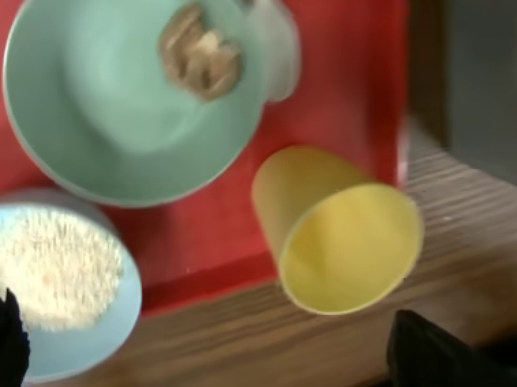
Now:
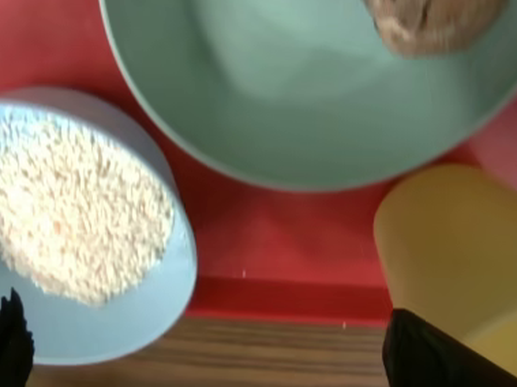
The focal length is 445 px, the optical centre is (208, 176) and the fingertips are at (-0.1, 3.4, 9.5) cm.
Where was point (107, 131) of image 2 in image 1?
[57, 207]
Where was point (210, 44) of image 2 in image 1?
[99, 132]
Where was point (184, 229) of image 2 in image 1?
[126, 253]
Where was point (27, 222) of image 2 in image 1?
[25, 285]
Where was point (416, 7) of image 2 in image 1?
[197, 77]
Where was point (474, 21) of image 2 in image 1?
[229, 73]
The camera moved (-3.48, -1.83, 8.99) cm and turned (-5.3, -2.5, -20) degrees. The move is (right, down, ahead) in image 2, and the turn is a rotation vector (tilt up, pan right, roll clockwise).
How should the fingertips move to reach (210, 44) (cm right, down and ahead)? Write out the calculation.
Match in image 1: (99, 132)
Lens distortion: small
With the camera's turn undone = (99, 132) rotated by (5.3, 2.5, 20) degrees = (146, 60)
Disparity in x = 146 - 210 = -64 px
Pixels from centre = 146 - 208 = -62 px
Depth = (focal length * move right - pixels from centre * move ahead) / disparity = (445 * (-3.48) - (-62) * 8.99) / (-64) = (-1548.6 - (-557.38)) / (-64) = -991.22 / (-64) = 15.5 cm
Right of the camera = (x - centre x) * depth / focal length = (210 - 208) * 15.5 / 445 = 0.1 cm
Down from the camera = (y - centre y) * depth / focal length = (44 - 176) * 15.5 / 445 = -4.6 cm
From the fingertips = (right, down, depth) - fingertips = (0.1, -4.6, 15.5) - (-0.1, 3.4, 9.5) = (0.2, -8.0, 6.0) cm
Is that point where the fingertips would close? no
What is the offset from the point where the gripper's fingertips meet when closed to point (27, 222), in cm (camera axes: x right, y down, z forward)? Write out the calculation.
Match in image 1: (25, 285)
Lens distortion: small
With the camera's turn undone = (25, 285) rotated by (5.3, 2.5, 20) degrees = (31, 178)
Disparity in y = 178 - 222 = -44 px
Pixels from centre = 178 - 176 = 2 px
Depth = (focal length * move down - pixels from centre * move ahead) / disparity = (445 * (-1.83) - 2 * 8.99) / (-44) = (-814.35 - 17.98) / (-44) = -832.33 / (-44) = 18.9 cm
Right of the camera = (x - centre x) * depth / focal length = (27 - 208) * 18.9 / 445 = -7.7 cm
Down from the camera = (y - centre y) * depth / focal length = (222 - 176) * 18.9 / 445 = 2.0 cm
From the fingertips = (right, down, depth) - fingertips = (-7.7, 2.0, 18.9) - (-0.1, 3.4, 9.5) = (-7.6, -1.4, 9.4) cm
Is that point where the fingertips would close? no
